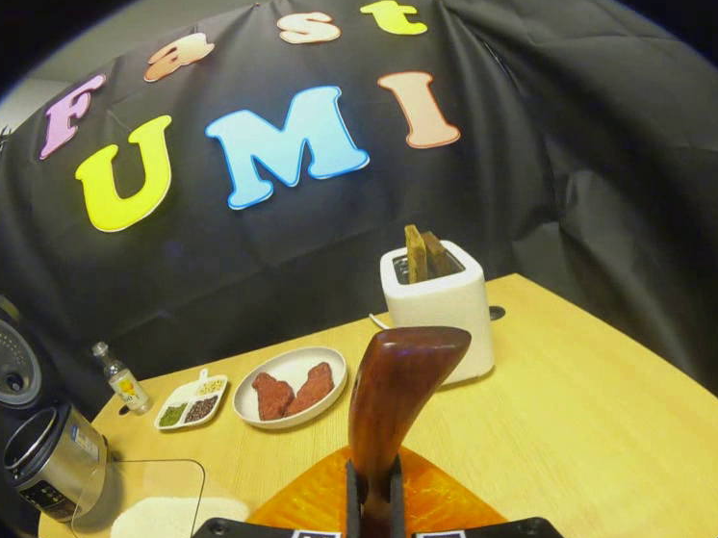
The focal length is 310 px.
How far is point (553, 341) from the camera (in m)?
0.400
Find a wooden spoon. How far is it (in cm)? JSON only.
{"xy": [395, 388], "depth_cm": 8.8}
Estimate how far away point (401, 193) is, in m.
0.745
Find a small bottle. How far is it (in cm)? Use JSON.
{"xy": [121, 378], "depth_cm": 49.1}
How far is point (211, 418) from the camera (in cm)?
46.5
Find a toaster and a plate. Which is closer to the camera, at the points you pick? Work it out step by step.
Toaster: at (439, 301), depth ≈ 32.5 cm
Plate: at (287, 365), depth ≈ 55.9 cm
Comparison: 32.5 < 55.9
Closer to the camera: toaster
